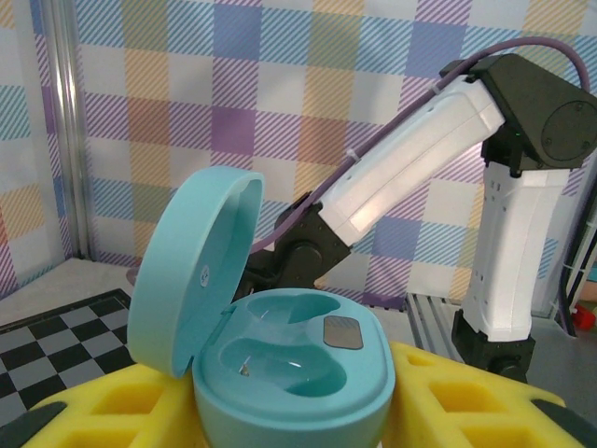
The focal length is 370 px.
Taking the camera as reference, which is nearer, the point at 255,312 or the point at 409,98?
the point at 255,312

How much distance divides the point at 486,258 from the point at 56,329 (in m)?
0.56

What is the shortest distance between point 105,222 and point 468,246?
787 millimetres

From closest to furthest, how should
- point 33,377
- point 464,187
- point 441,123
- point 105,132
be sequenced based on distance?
point 441,123, point 33,377, point 464,187, point 105,132

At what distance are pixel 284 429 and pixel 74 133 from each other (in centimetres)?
84.5

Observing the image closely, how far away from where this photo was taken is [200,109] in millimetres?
717

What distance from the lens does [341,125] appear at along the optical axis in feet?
2.28

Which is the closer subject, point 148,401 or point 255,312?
point 148,401

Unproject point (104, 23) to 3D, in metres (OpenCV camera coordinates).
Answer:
(-0.357, -0.380, 0.684)

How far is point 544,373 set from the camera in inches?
22.95

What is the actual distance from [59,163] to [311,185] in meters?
0.53

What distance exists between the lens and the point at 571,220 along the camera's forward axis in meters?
0.69

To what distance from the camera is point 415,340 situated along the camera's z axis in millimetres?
633

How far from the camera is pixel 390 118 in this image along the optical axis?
0.68 m

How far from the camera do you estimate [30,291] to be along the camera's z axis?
2.130ft

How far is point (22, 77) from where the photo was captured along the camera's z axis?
64.0 cm

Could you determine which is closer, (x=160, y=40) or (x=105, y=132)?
(x=160, y=40)

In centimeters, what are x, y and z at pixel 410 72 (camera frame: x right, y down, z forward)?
(21.0, -27.2, 64.9)

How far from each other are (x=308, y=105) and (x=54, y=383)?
22.69 inches

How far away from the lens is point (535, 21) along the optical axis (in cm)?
60.0

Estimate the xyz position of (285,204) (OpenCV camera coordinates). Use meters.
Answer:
(-0.015, -0.042, 0.759)

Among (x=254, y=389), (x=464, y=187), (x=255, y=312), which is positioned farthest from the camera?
(x=464, y=187)

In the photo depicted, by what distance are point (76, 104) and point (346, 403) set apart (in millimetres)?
846
